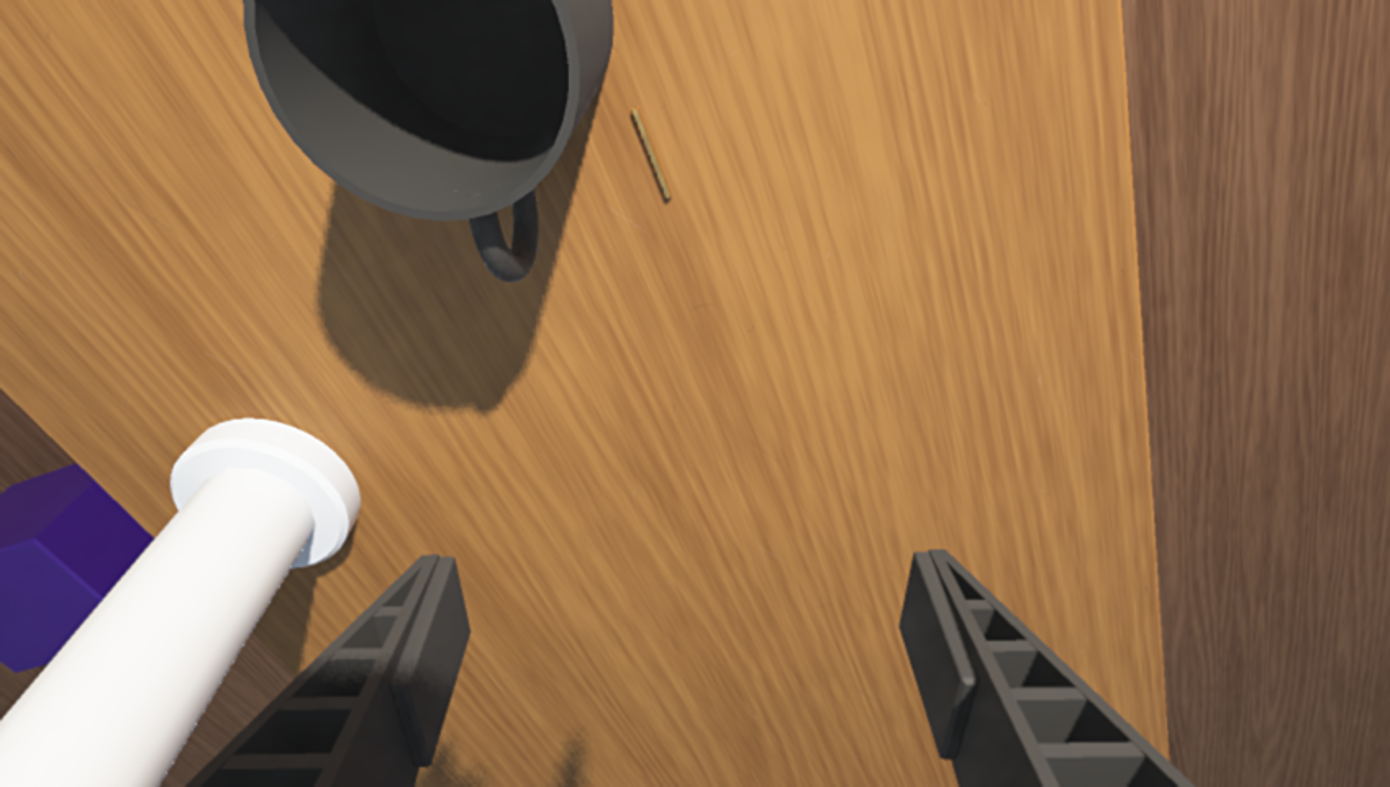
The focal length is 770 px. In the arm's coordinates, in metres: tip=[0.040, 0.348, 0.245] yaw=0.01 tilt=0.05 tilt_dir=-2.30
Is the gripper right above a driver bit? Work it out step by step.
Driver bit: at (651, 153)
Spot straight below the gripper: (702, 145)
Error right in the picture ≈ -0.021 m
Error up in the picture ≈ -0.003 m
Picture right, in the arm's axes = (cos(yaw), sin(yaw)) = (cos(0.01), sin(0.01)) = (1.000, 0.010)
Picture up, in the arm's axes = (-sin(yaw), cos(yaw)) = (-0.010, 1.000)
Move = error right × picture right + error up × picture up = -0.021 × (1.000, 0.010) + (-0.003) × (-0.010, 1.000) = (-0.021, -0.003) m
Target = tip + move = (0.040, 0.348) + (-0.021, -0.003) = (0.019, 0.345) m
Length of the move = √((-0.021)² + (-0.003)²) = 0.021 m
Lined up (within 0.02 m)? 0.021 ≥ 0.02, so no
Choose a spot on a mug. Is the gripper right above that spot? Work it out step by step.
Mug: at (435, 100)
Spot straight below the gripper: (702, 145)
Error right in the picture ≈ -0.105 m
Error up in the picture ≈ 0.017 m
Picture right, in the arm's axes = (cos(yaw), sin(yaw)) = (cos(0.01), sin(0.01)) = (1.000, 0.010)
Picture up, in the arm's axes = (-sin(yaw), cos(yaw)) = (-0.010, 1.000)
Move = error right × picture right + error up × picture up = -0.105 × (1.000, 0.010) + 0.017 × (-0.010, 1.000) = (-0.105, 0.016) m
Target = tip + move = (0.040, 0.348) + (-0.105, 0.016) = (-0.065, 0.364) m
Length of the move = √((-0.105)² + 0.016²) = 0.106 m
Lined up (within 0.02 m)? 0.106 ≥ 0.02, so no
